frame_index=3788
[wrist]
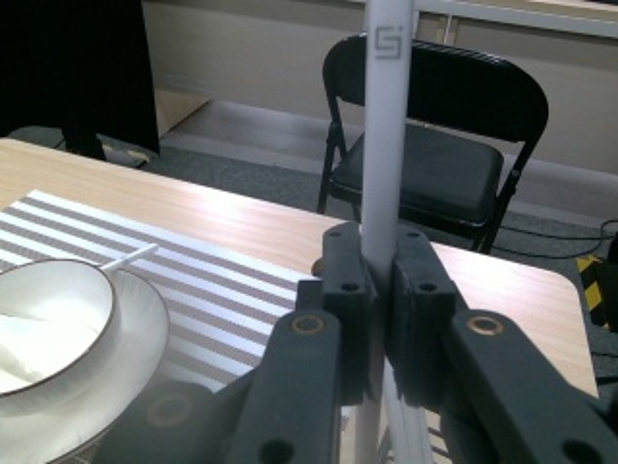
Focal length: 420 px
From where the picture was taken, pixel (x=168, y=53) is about 1.68 m away.
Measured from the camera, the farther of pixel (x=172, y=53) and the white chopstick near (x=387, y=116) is pixel (x=172, y=53).
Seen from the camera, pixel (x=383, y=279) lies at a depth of 0.09 m.
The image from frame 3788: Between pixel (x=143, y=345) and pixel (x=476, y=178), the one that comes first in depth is pixel (x=143, y=345).
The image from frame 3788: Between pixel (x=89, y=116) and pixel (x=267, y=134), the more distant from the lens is pixel (x=267, y=134).
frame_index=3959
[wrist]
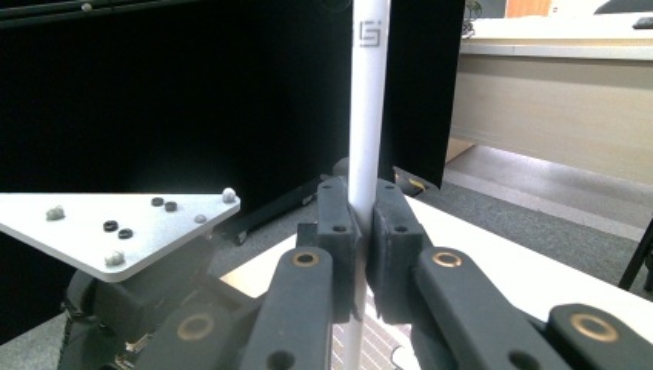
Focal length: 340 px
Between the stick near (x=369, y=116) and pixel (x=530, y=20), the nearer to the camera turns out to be the stick near (x=369, y=116).
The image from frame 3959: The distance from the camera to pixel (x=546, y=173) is 1.78 m.
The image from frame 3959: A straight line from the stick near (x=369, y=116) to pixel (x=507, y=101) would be 1.61 m long.
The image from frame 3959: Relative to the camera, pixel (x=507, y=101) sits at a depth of 1.45 m.
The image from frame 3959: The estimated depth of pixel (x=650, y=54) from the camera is 1.03 m.
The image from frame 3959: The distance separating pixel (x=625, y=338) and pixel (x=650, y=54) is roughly 1.43 m.
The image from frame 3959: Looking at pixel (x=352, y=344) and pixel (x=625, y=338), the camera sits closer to pixel (x=625, y=338).
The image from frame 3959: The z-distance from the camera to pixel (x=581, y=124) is 1.27 m.
